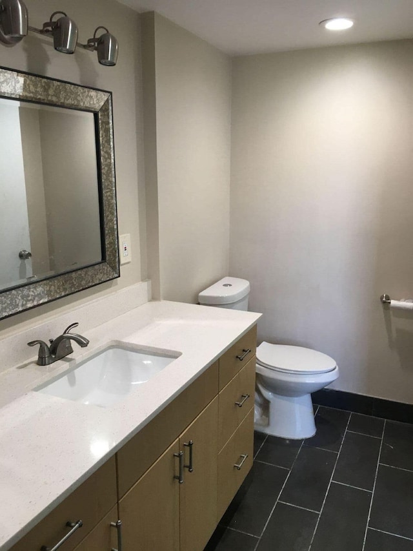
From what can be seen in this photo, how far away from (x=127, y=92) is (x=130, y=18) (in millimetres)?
303

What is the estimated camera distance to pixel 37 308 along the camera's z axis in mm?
1643

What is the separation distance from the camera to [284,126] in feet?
9.08

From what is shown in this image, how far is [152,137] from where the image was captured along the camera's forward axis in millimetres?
2123

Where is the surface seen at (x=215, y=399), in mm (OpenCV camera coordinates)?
(35, 465, 1755)

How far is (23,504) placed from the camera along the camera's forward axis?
925mm

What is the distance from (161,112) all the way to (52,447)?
1.55 meters

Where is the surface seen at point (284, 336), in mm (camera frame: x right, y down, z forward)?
(504, 393, 3029)

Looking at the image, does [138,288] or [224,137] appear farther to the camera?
[224,137]

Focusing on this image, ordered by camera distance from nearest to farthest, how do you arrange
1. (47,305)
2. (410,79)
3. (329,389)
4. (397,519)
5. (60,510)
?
(60,510) → (47,305) → (397,519) → (410,79) → (329,389)

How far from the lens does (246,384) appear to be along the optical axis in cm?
206

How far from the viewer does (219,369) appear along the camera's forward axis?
175 cm

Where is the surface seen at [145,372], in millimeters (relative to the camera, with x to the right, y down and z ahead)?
(-226, 358, 1729)

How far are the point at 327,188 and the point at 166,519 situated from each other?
78.1 inches

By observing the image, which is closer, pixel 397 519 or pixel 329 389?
pixel 397 519

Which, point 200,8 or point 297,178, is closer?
point 200,8

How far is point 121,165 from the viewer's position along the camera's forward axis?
202 cm

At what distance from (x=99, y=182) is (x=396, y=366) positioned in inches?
79.3

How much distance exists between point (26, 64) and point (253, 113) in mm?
1618

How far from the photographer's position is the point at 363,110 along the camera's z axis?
8.44ft

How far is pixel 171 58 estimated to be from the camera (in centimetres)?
217

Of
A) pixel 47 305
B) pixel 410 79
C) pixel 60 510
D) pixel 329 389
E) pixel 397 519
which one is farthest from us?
pixel 329 389

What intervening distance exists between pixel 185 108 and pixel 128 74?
404 mm
